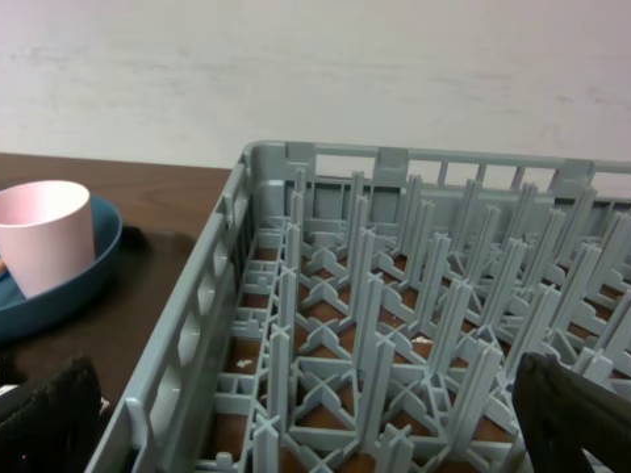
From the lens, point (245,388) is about 27.8 cm away.
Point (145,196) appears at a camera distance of 53.4 cm.
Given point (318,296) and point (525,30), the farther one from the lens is point (525,30).
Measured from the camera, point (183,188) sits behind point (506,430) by 28.9 cm.
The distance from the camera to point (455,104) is 55.7 cm.
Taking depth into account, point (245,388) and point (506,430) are 16.7 cm apart.
